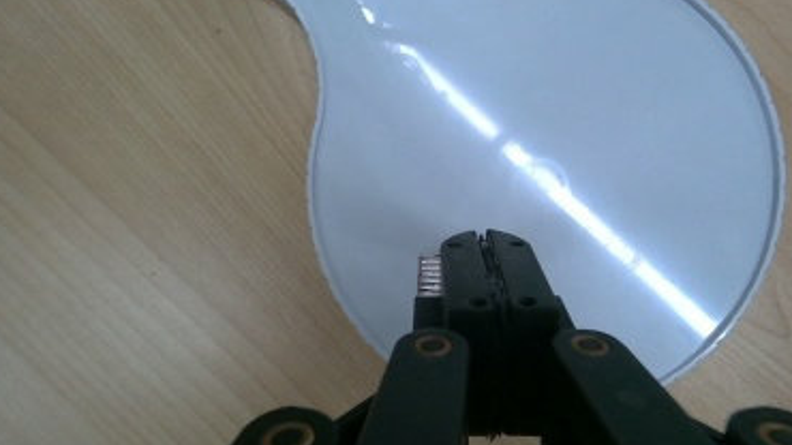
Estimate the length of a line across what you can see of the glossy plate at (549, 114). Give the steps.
Physical size ≈ 17.0 cm
Edge pixels: (311, 183), (782, 183)
Size in pixels = 782 - 311 = 471 px
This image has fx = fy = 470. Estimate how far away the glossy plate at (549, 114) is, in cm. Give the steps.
Depth = focal length · physical size / size in pixels = 470 · 17.0 / 471 = 17.0 cm
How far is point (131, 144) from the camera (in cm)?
18.8
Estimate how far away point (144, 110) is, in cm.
18.7
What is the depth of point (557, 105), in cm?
17.0
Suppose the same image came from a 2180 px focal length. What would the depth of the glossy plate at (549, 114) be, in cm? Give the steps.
Depth = focal length · physical size / size in pixels = 2180 · 17.0 / 471 = 78.7 cm
